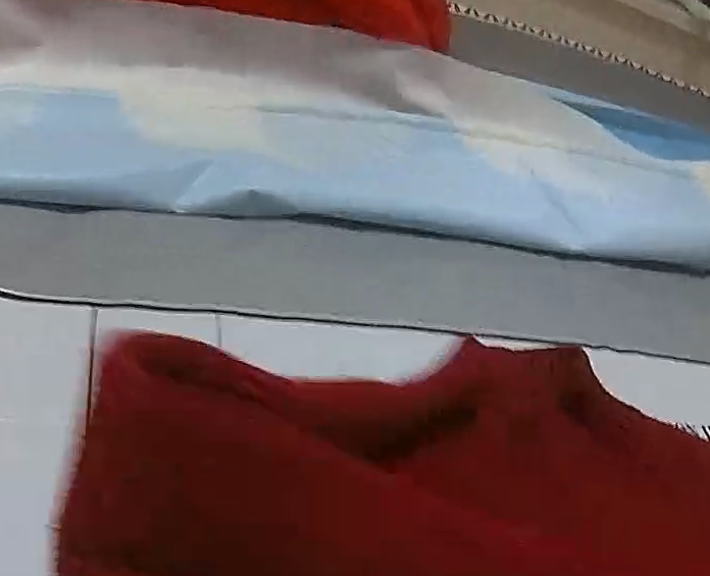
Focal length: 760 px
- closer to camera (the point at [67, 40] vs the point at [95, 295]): point at [95, 295]
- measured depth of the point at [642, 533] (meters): 0.404
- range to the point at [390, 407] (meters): 0.411
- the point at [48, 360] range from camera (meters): 0.403
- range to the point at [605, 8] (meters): 1.225
